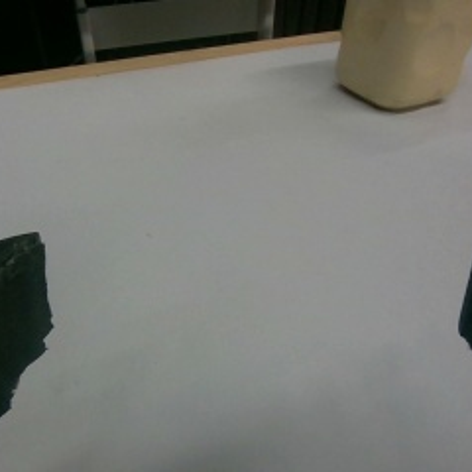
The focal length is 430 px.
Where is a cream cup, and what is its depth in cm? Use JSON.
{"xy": [406, 50], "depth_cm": 31.3}
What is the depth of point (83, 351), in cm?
17.5
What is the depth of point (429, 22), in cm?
29.9
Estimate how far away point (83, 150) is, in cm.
29.9
